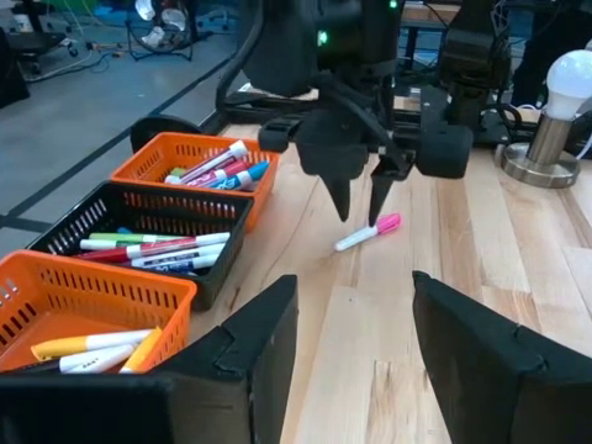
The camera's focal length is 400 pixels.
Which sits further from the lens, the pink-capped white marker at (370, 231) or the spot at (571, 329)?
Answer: pink-capped white marker at (370, 231)
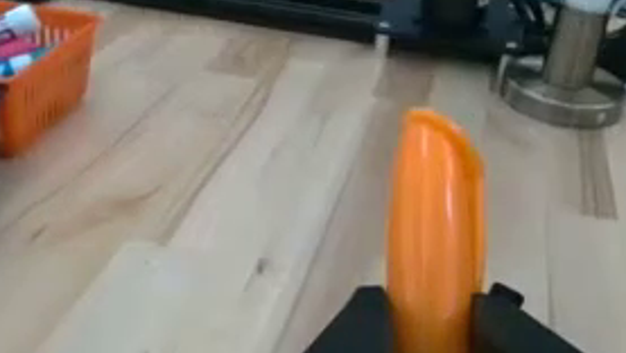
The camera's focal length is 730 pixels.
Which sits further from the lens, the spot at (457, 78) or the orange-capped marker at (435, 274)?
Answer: spot at (457, 78)
